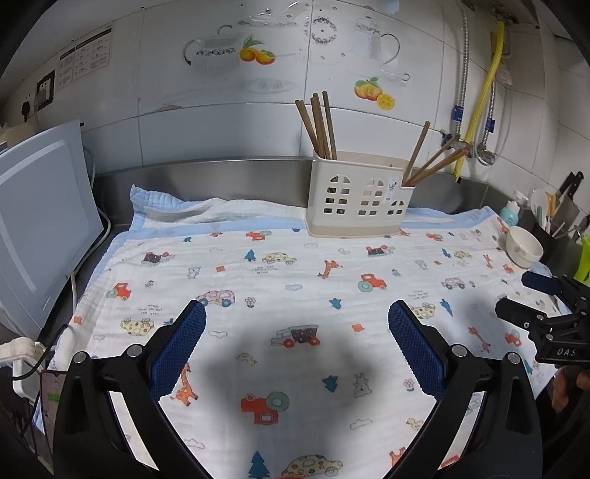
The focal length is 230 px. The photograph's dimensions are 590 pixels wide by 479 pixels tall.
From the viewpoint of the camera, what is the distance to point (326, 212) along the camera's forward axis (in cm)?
38.2

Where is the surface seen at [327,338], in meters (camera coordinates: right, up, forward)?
(0.034, -0.112, 0.237)

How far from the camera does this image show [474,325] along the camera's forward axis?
242mm

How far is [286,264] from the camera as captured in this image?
0.337 m

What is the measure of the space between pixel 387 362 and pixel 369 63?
1.668 feet

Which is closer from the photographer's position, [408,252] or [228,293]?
[228,293]

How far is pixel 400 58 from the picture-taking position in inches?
13.14

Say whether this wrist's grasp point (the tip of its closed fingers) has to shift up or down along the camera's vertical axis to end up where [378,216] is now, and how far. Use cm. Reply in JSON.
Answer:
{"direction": "up", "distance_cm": 7.6}

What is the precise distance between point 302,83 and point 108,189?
1.497ft

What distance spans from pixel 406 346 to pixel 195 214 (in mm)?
413

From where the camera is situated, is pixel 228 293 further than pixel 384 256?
No

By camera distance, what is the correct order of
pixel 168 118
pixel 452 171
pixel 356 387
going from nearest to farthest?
1. pixel 356 387
2. pixel 168 118
3. pixel 452 171

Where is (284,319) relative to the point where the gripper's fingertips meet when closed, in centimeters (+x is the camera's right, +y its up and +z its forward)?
(-1.4, -6.0, 12.4)

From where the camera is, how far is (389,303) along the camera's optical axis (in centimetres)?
28.3

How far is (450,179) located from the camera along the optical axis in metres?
0.508

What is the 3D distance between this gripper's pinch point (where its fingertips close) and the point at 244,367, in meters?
0.129

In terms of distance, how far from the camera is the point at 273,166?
0.411 m

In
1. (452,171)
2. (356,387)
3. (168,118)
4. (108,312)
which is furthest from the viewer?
(452,171)

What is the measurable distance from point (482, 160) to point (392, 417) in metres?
0.670

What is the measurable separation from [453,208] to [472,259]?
0.255 meters

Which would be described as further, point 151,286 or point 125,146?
point 125,146

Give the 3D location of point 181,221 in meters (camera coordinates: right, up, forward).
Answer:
(-0.225, 0.034, 0.401)

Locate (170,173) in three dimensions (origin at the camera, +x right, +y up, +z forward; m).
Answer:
(-0.244, 0.127, 0.380)

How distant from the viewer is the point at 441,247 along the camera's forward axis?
1.336 feet

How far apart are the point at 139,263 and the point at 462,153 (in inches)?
22.18

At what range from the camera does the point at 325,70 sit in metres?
0.344

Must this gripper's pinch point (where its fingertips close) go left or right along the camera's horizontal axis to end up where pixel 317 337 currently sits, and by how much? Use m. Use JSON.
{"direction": "right", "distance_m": 0.023}
